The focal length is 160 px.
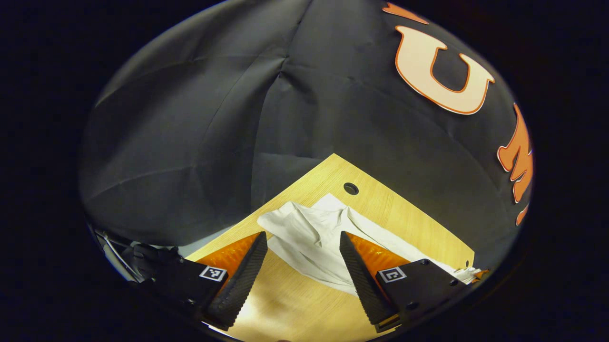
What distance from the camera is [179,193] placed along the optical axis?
16.50 inches

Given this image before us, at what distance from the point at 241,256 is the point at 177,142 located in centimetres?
43.0

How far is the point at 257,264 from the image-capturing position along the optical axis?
10.9 cm

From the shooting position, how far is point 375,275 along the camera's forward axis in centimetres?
6.6

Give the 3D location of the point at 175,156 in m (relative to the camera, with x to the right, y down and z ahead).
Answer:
(-0.394, -0.062, 0.338)

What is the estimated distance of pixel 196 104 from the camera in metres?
0.287

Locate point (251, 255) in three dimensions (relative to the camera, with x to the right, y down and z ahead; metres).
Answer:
(-0.041, 0.073, 0.098)

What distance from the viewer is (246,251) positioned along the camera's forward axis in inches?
3.97

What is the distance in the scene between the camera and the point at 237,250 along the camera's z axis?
0.332ft

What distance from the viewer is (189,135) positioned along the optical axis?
0.335m

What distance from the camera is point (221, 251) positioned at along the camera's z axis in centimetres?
9.4

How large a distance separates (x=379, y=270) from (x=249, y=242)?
0.359ft

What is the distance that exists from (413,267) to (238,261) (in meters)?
0.118

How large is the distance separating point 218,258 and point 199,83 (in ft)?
1.397

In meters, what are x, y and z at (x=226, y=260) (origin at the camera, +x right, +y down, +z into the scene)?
(-0.057, 0.071, 0.084)

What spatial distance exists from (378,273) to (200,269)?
0.109m

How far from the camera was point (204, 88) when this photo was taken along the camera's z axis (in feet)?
0.868
